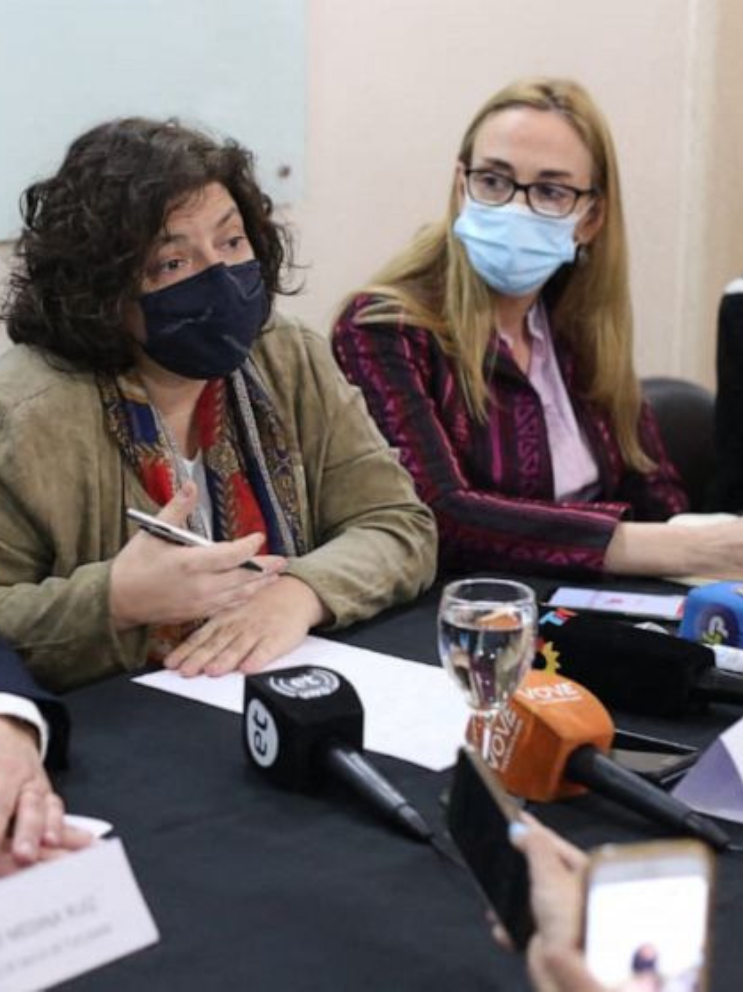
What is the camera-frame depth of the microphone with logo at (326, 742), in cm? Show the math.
Edges: (243, 750), (429, 824)
True size across the view ≈ 18.5 cm
Size in pixels = √((429 - 243)² + (824 - 750)²) = 200 px
Focal length ≈ 1680 px
Distance from the camera = focal length · true size / size in pixels = 1680 · 18.5 / 200 = 155.4 cm
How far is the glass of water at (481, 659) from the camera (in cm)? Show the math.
Edges: (489, 578), (489, 761)
True size across the view ≈ 15.9 cm
Size in pixels = 761 - 578 = 183 px
Distance from the camera = focal length · true size / size in pixels = 1680 · 15.9 / 183 = 146.0 cm
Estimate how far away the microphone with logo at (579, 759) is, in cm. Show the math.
Edges: (544, 670), (715, 848)
True size across the view ≈ 22.2 cm
Size in pixels = √((715 - 544)² + (848 - 670)²) = 247 px
Distance from the camera = focal length · true size / size in pixels = 1680 · 22.2 / 247 = 151.0 cm
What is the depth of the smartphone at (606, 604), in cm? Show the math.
Edges: (548, 598), (682, 608)
True size across the view ≈ 17.4 cm
Size in pixels = √((682 - 548)² + (608 - 598)²) = 134 px
Distance from the camera = focal length · true size / size in pixels = 1680 · 17.4 / 134 = 218.1 cm
